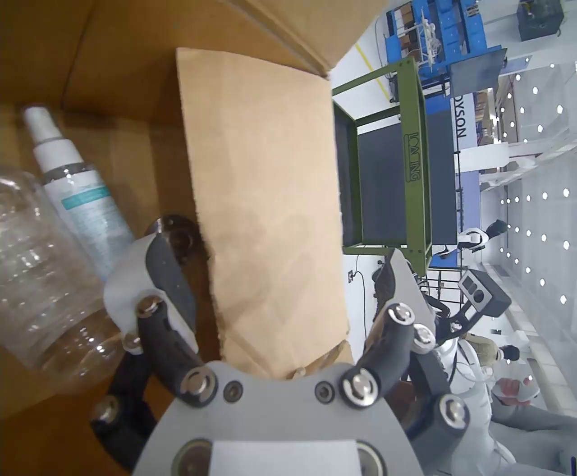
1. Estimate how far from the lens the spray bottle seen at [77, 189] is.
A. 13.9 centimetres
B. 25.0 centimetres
A
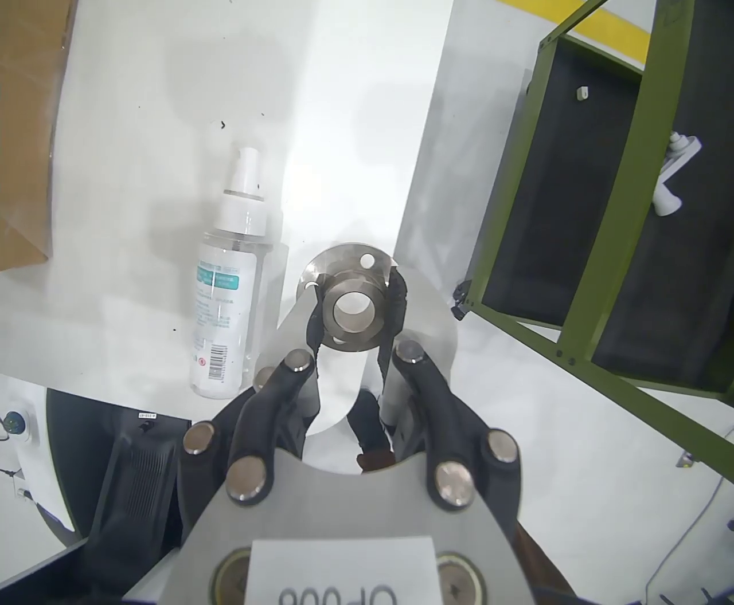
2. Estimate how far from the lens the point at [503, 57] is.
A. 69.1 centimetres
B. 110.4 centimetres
A
